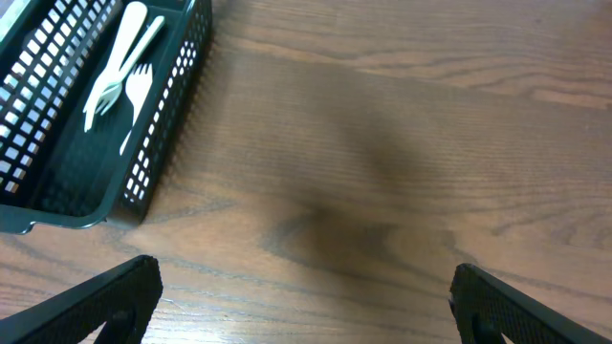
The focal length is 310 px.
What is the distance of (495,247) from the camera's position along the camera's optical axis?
303mm

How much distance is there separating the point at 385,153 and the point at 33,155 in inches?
13.04

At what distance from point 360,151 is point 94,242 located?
0.866 ft

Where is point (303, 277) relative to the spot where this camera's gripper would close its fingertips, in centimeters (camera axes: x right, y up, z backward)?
(0.1, -6.0, -18.1)

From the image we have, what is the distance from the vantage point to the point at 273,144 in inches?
12.68

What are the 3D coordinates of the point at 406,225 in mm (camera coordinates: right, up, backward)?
(101, -54, -303)

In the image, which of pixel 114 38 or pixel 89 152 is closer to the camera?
pixel 89 152

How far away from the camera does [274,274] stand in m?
0.28

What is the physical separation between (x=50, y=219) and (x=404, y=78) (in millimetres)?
362

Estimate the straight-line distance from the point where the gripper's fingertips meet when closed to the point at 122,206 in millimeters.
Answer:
196

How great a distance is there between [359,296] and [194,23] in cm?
30.2

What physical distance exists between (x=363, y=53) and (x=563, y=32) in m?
0.30

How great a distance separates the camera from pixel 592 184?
34.1 cm

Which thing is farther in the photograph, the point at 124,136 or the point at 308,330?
the point at 124,136

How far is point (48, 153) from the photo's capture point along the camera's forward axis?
285 millimetres

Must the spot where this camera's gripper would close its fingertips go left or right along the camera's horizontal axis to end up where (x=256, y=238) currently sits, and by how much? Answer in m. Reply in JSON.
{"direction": "left", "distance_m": 0.042}

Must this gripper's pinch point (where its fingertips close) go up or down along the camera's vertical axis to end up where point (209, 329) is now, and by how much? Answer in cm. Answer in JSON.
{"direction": "down", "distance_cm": 9.6}

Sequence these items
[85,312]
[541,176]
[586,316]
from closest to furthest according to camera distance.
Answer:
[85,312]
[586,316]
[541,176]

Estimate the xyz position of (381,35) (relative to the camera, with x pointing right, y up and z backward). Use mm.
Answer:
(100, 173, -395)

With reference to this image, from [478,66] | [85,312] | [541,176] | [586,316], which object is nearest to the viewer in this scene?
[85,312]

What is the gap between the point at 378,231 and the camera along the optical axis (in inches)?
11.73

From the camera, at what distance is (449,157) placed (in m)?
0.34

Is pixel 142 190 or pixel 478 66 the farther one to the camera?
pixel 478 66

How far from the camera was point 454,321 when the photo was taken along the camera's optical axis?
0.899 ft

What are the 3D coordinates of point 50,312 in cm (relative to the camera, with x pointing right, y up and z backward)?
(-5.2, -2.9, -6.3)

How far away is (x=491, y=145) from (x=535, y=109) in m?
0.09

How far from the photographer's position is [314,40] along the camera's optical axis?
38.1 cm
